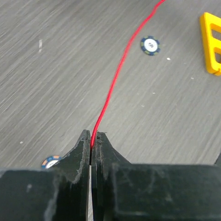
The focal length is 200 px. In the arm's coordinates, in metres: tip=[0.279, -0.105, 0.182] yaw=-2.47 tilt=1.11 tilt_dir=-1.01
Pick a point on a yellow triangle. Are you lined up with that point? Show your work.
Yellow triangle: at (220, 43)
Where the gripper would land if lowered vertically: (71, 147)
Offset right in the image ≈ 0.298 m
Offset up in the image ≈ 0.211 m
Image right, in the arm's axes = (cos(yaw), sin(yaw)) = (cos(-2.47), sin(-2.47)) = (-0.783, -0.622)
Image up, in the arm's axes = (-sin(yaw), cos(yaw)) = (0.622, -0.783)
Move = offset right × image right + offset up × image up = 0.298 × (-0.783, -0.622) + 0.211 × (0.622, -0.783) = (-0.102, -0.351) m
Goal = tip + move = (0.279, -0.105) + (-0.102, -0.351) = (0.177, -0.456) m
Length of the move = √((-0.102)² + (-0.351)²) = 0.366 m
Lined up (within 0.02 m)? 0.366 ≥ 0.02, so no
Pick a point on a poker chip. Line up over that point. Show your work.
Poker chip: at (150, 45)
Where the gripper would land if lowered vertically: (71, 147)
Offset right in the image ≈ 0.145 m
Offset up in the image ≈ 0.192 m
Image right, in the arm's axes = (cos(yaw), sin(yaw)) = (cos(-2.47), sin(-2.47)) = (-0.783, -0.622)
Image up, in the arm's axes = (-sin(yaw), cos(yaw)) = (0.622, -0.783)
Move = offset right × image right + offset up × image up = 0.145 × (-0.783, -0.622) + 0.192 × (0.622, -0.783) = (0.006, -0.241) m
Goal = tip + move = (0.279, -0.105) + (0.006, -0.241) = (0.285, -0.346) m
Length of the move = √(0.006² + (-0.241)²) = 0.241 m
Lined up before moving (within 0.02 m)? 0.241 ≥ 0.02, so no
